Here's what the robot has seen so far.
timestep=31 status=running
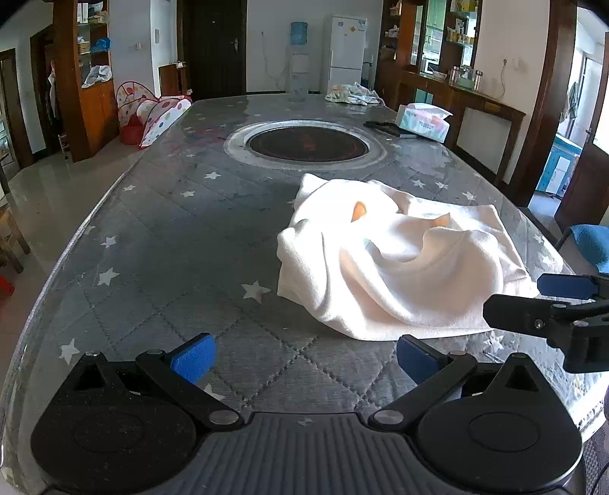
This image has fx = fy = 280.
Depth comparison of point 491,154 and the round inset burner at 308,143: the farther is point 491,154.
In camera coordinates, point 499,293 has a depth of 18.0 cm.
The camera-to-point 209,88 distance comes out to 360.0 cm.
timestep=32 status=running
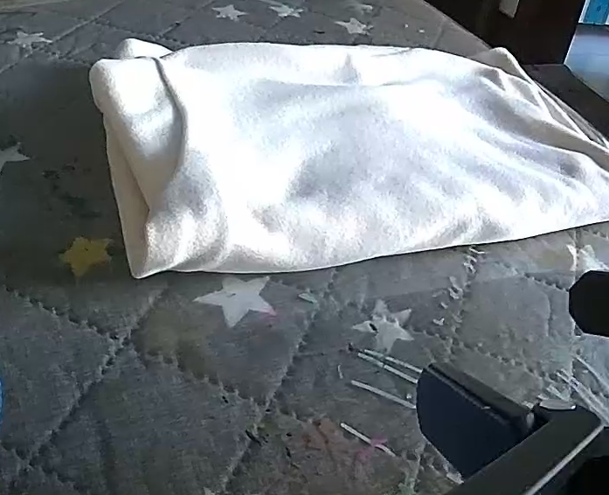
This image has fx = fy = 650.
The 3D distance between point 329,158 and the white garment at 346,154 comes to 1.0 cm.
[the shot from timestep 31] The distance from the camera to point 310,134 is 56.6 cm.
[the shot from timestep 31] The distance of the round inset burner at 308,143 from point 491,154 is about 226.5 cm.
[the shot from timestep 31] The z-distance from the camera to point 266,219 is 31.6 cm.
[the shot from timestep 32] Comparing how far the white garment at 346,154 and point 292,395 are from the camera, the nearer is point 292,395.
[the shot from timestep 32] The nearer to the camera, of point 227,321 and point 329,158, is point 227,321.
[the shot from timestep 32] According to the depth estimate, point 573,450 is 8.5 cm from the camera.
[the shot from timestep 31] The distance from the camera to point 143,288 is 23.1 cm.
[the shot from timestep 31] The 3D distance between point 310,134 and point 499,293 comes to 51.4 cm.
